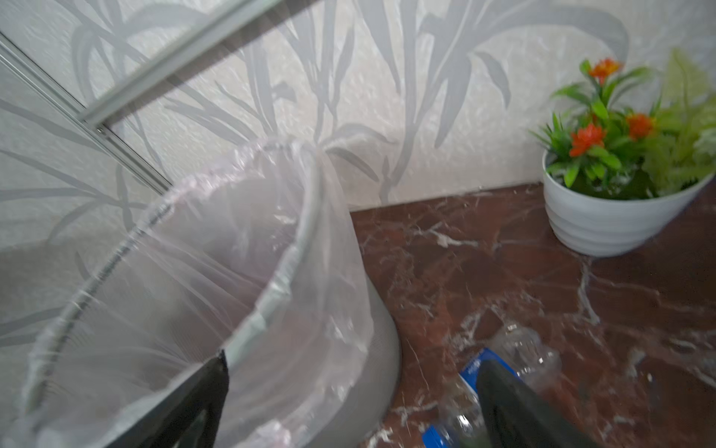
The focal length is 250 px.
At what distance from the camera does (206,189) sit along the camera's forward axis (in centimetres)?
30.2

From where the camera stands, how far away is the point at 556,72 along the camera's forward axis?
1.109 ft

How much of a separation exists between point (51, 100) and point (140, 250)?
564 millimetres

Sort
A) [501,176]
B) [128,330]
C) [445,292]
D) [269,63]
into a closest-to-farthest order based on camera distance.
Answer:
[128,330] → [445,292] → [269,63] → [501,176]

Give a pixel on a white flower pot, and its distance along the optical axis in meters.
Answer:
[605,224], 0.268 meters

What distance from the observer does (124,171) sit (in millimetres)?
655

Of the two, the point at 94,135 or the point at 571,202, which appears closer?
the point at 571,202

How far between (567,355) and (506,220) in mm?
193

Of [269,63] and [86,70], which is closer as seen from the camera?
[269,63]

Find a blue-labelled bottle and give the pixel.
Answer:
[503,356]

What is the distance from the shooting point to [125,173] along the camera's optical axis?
0.658 m

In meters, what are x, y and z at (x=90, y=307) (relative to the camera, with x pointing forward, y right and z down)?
(0.236, -0.242, 0.071)

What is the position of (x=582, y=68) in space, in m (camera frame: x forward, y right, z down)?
(0.263, 0.245, -0.154)

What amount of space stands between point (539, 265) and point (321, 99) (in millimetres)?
416

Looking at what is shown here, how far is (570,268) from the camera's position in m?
0.329

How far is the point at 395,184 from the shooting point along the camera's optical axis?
53.7 cm

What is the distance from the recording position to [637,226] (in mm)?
259

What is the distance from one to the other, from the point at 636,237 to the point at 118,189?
97.9cm

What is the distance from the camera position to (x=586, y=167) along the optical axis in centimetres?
25.6
